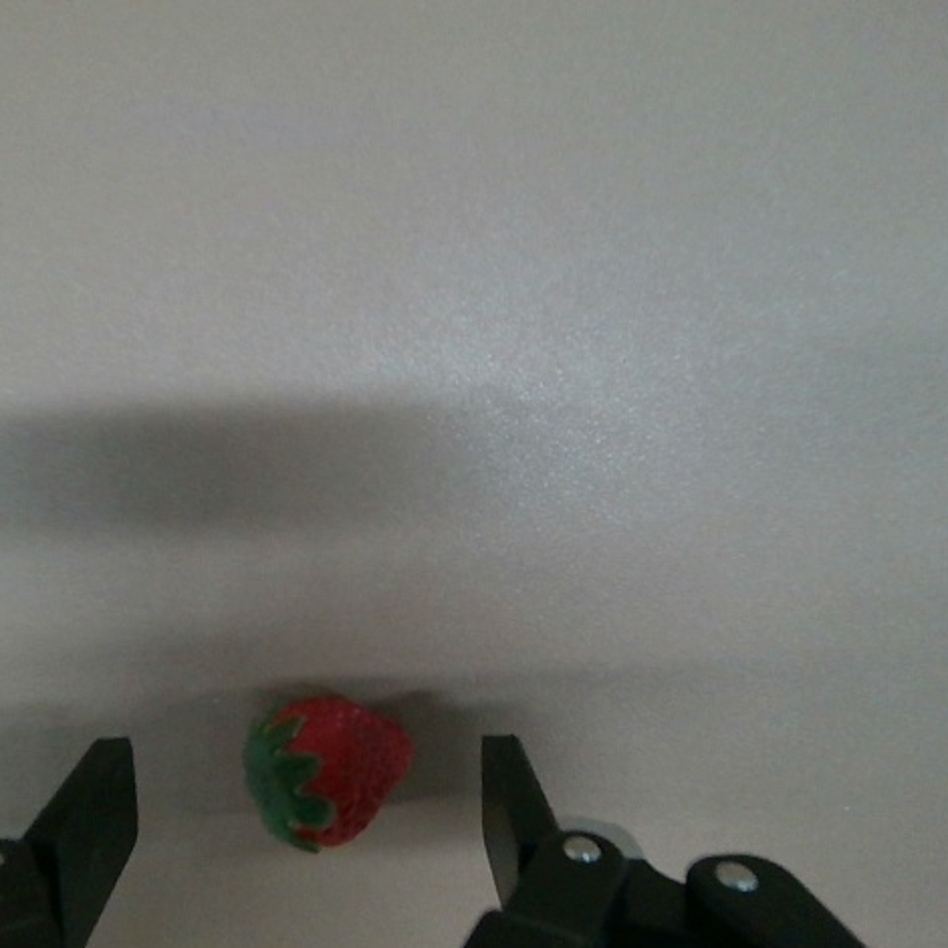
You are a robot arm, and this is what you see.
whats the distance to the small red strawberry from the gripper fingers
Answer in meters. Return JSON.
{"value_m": 0.009}
